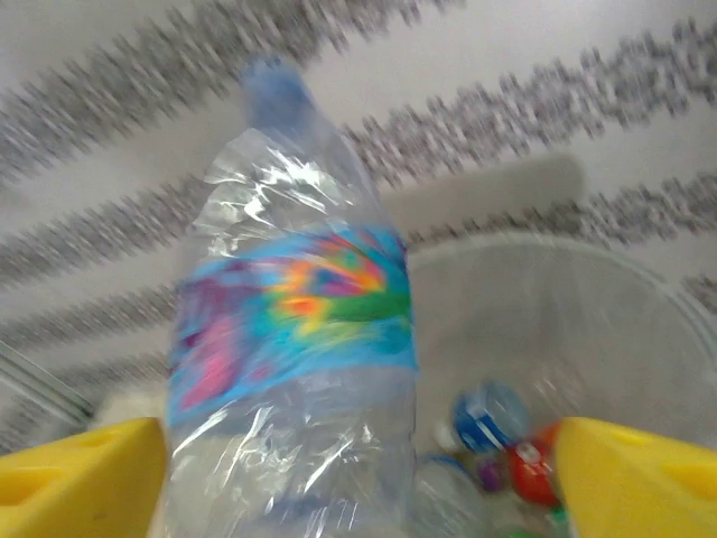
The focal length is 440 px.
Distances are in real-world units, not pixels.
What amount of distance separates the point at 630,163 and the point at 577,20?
0.14 m

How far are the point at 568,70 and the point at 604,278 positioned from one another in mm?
165

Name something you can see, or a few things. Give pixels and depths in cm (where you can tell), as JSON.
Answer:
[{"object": "wallpaper", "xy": [538, 102], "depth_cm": 36.1}, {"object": "bright-labelled bottle", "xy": [292, 370]}]

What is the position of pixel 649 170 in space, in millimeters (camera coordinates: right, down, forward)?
(257, -91, 386)

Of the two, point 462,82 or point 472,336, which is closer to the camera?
point 462,82

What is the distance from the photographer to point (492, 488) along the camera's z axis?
17.39 inches

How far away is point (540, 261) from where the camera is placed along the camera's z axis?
34.9 cm

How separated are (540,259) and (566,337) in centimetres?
7.8

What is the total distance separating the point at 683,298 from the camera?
0.860 ft

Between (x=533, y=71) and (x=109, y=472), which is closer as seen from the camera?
(x=109, y=472)

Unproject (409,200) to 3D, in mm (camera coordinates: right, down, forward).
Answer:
(51, -75, 447)

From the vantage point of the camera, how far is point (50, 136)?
453 millimetres

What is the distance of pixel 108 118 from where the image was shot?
1.409 ft

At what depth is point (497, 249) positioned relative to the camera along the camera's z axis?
1.181ft

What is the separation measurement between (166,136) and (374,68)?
220 millimetres

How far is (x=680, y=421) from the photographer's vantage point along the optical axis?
271 mm

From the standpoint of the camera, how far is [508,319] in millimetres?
395

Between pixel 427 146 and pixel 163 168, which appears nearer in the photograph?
pixel 427 146
